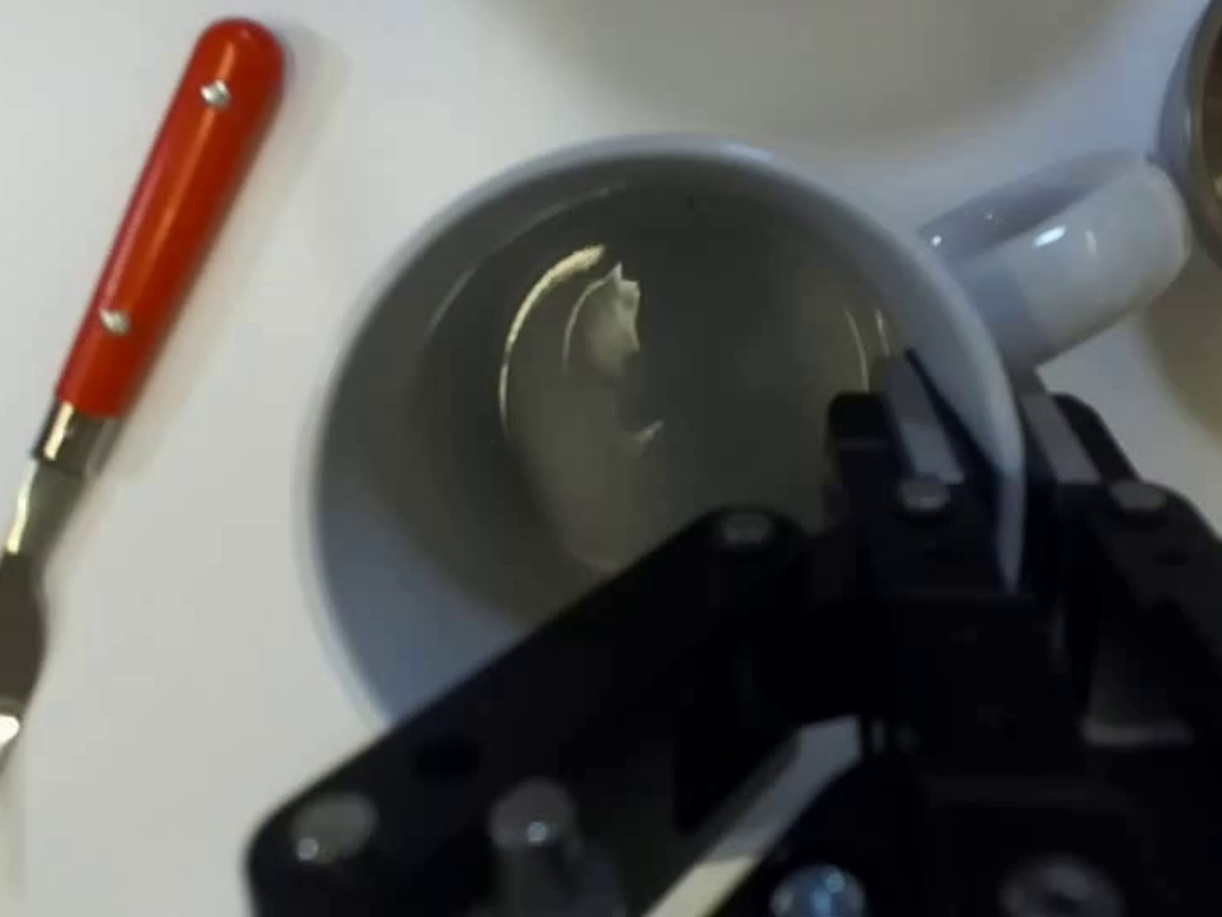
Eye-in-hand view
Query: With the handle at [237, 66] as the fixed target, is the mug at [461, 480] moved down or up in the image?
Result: up
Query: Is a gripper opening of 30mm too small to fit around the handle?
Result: no
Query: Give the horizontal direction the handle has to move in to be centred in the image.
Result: right
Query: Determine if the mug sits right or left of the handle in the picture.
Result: right
